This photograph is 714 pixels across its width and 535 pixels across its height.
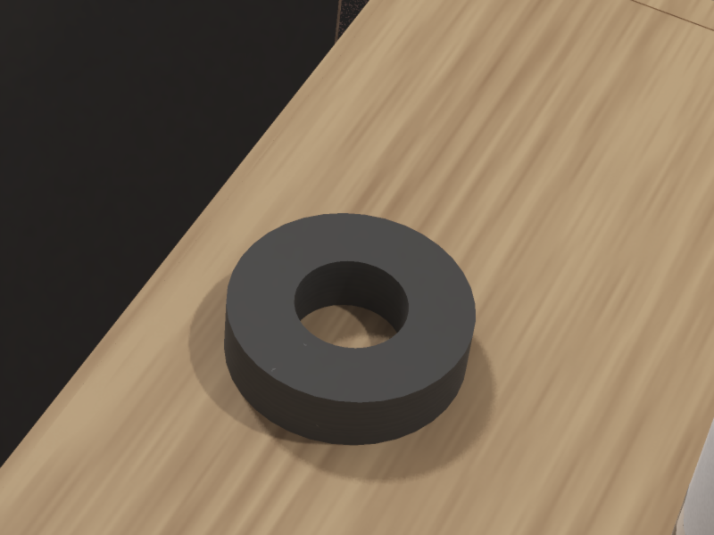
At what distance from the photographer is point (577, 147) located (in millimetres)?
614

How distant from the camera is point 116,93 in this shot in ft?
3.961

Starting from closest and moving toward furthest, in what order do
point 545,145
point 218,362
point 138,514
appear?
point 138,514 → point 218,362 → point 545,145

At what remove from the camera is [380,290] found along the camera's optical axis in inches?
21.75

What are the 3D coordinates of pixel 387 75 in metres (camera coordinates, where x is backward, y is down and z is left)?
(-0.630, -0.063, -0.010)

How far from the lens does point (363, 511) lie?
513 mm

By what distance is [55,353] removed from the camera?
4.145 ft

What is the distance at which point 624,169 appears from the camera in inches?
23.98

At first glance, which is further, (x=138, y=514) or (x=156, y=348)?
(x=156, y=348)

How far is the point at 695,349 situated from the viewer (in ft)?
1.842

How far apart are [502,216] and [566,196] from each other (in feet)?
0.074

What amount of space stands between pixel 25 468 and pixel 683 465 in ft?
0.587

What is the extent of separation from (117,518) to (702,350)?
0.177 m

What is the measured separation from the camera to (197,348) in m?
0.546

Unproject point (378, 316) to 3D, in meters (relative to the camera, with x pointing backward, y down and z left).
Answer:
(-0.559, 0.014, -0.006)

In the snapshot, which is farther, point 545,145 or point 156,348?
point 545,145

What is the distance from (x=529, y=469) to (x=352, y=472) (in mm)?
49

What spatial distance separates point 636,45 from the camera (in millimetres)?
650

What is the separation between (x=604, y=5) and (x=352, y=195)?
13.1 centimetres

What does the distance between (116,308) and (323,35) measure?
39.7 cm

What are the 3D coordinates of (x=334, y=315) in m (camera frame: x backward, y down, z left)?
(-0.558, 0.014, 0.007)

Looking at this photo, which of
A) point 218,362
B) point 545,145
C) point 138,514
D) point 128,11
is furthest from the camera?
point 128,11

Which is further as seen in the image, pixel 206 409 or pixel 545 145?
pixel 545 145
